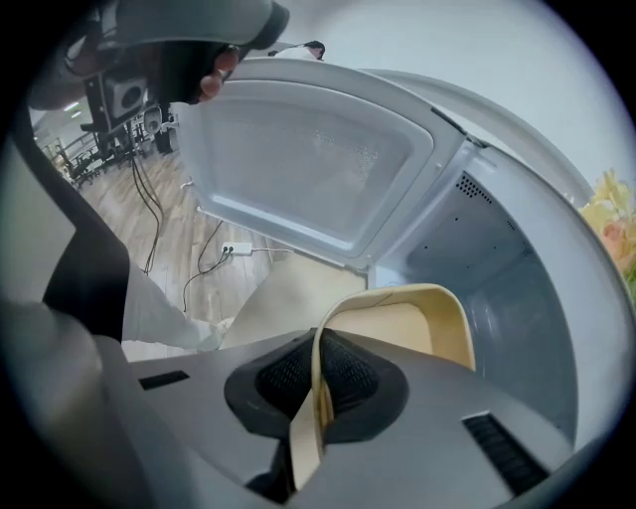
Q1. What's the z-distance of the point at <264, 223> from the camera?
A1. About 23.3 cm

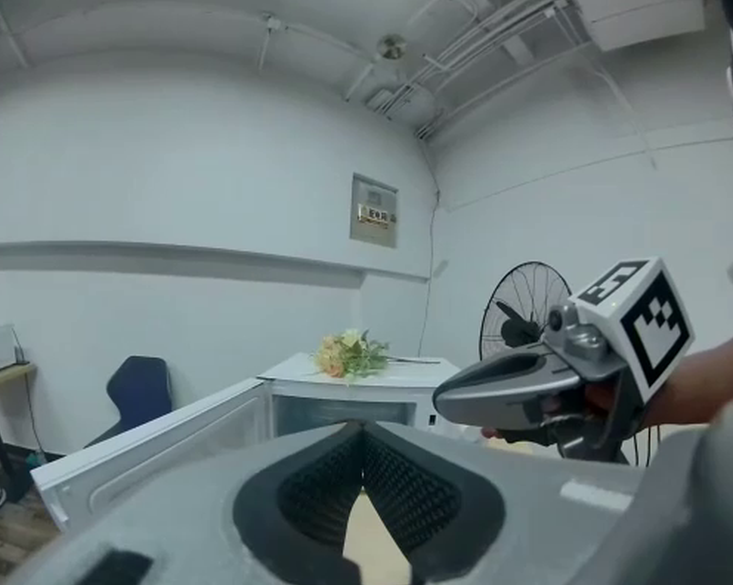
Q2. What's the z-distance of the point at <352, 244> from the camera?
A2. About 165.6 cm

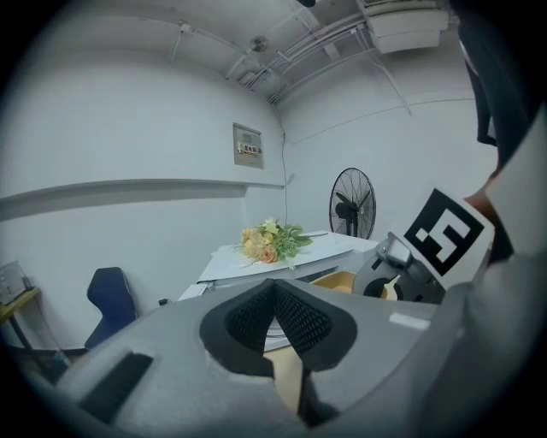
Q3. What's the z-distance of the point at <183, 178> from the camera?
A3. About 97.4 cm

